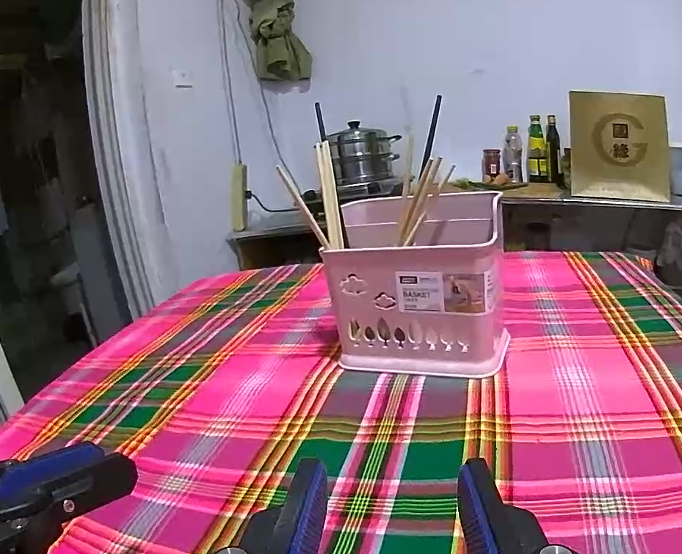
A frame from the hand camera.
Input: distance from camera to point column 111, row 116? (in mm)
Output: approximately 1212 mm
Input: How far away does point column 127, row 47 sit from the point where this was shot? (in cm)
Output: approximately 116.1 cm
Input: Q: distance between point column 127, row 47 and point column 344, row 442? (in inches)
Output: approximately 54.6 in
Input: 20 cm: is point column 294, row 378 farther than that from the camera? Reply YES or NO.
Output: YES
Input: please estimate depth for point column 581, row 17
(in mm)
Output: approximately 1313 mm
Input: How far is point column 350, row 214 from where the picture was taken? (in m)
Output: approximately 0.432 m
